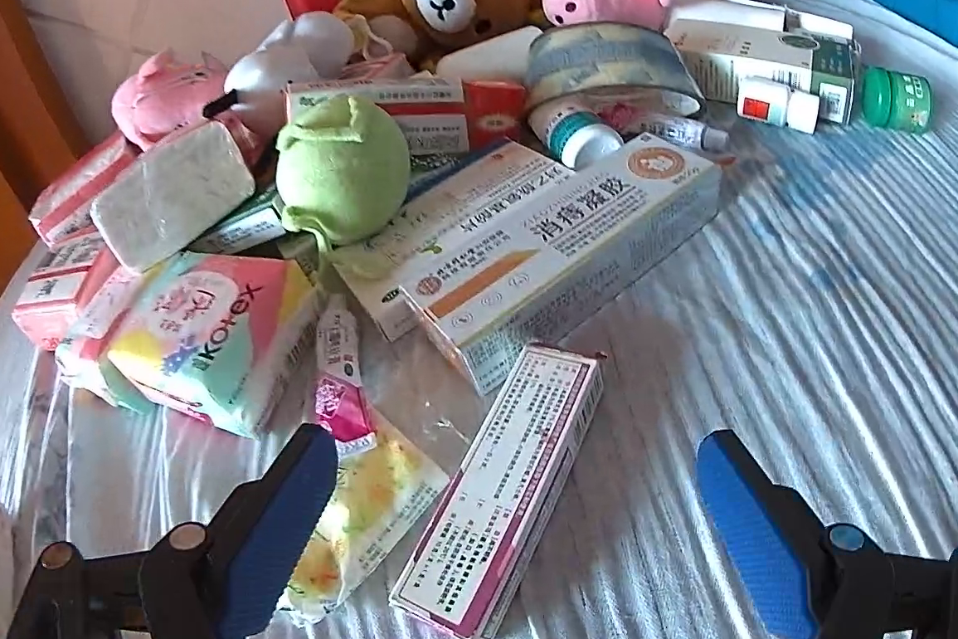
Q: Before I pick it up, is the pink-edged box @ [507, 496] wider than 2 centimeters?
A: yes
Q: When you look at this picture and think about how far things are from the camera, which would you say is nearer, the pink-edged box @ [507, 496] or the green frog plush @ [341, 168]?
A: the pink-edged box
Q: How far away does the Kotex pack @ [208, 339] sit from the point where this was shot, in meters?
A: about 0.176 meters
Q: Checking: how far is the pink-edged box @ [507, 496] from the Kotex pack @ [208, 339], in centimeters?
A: about 13.0 centimeters
